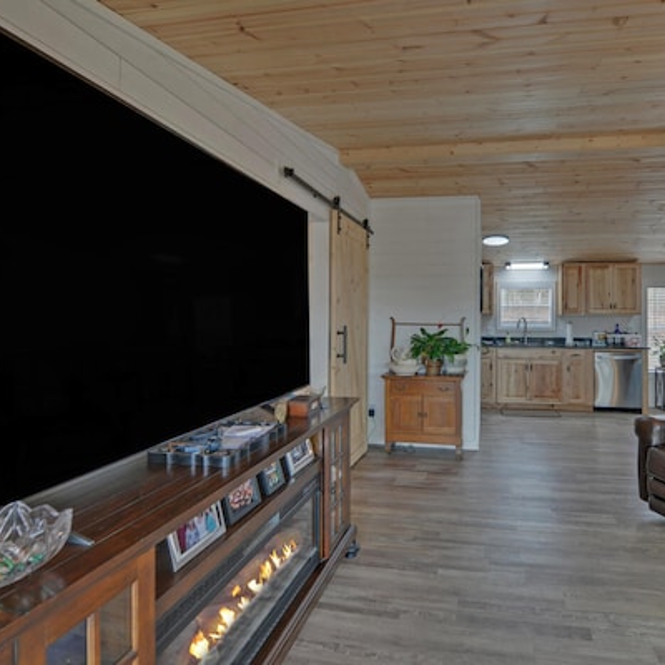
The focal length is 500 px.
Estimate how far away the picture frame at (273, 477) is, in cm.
190.7
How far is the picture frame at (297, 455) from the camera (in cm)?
217.6
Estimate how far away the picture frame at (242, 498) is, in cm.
169.0
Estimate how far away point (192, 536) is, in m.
1.424
